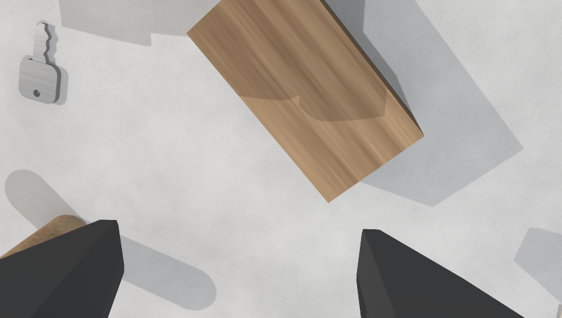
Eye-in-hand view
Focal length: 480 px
* **straight-line distance the surface at (523, 74) to the surface at (420, 231) (mm):** 93
* **far object the key near (40, 71) vs the block near (308, 87):** key
* **range to the surface at (420, 231) (mm):** 253
* **estimated depth of the surface at (384, 187) (mm):** 248
* **camera-to-surface at (372, 115) distance (mm):** 196
